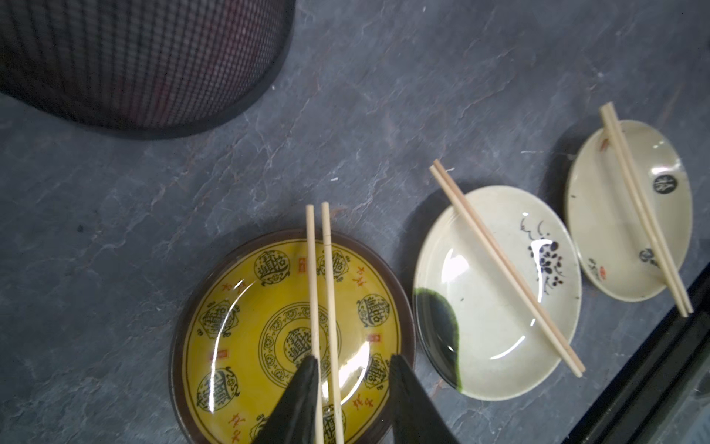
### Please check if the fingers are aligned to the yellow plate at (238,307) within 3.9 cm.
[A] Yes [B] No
[B] No

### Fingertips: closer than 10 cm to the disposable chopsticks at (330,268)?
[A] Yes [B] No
[A] Yes

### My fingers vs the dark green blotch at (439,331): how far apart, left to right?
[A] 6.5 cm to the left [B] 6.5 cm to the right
[B] 6.5 cm to the right

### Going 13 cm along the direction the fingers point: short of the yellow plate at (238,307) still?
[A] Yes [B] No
[B] No

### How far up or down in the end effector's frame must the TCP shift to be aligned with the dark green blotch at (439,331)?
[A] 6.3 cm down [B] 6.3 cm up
[A] 6.3 cm down

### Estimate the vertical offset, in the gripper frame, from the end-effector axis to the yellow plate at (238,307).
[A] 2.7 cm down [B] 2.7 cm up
[A] 2.7 cm down

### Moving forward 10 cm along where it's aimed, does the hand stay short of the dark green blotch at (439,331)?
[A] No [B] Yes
[A] No

